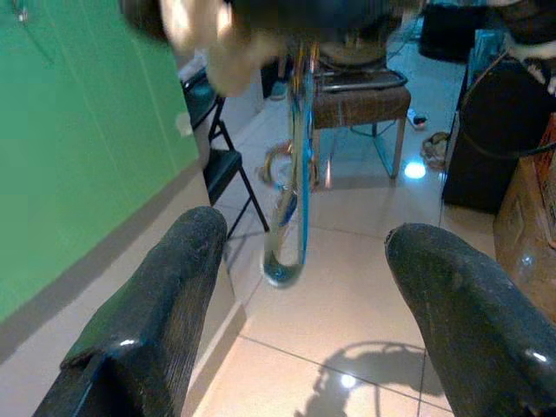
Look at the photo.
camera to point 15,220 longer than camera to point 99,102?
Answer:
Nope.
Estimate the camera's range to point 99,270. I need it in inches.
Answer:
22.1
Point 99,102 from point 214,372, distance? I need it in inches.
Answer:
30.0
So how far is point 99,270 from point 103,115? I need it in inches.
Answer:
9.6
